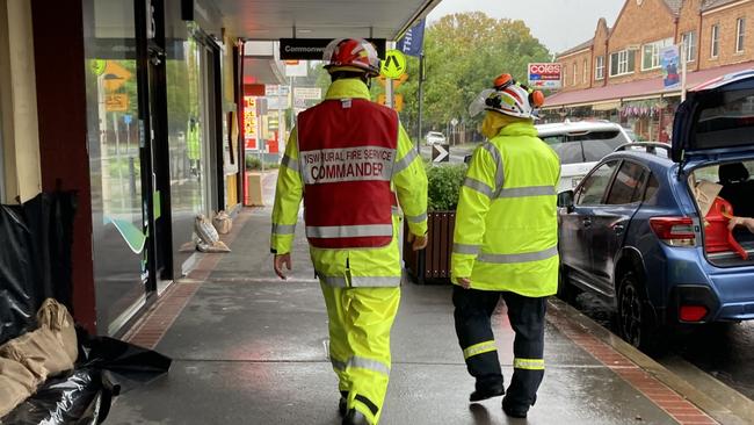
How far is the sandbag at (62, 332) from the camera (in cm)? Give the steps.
Endpoints: (41, 306), (78, 356)
Real size ≈ 36.1 cm
Size in pixels = √((78 - 41)² + (356 - 306)²) = 62 px
Focal length ≈ 710 px
Distance from the camera = focal length × real size / size in pixels = 710 × 36.1 / 62 = 413.4 cm
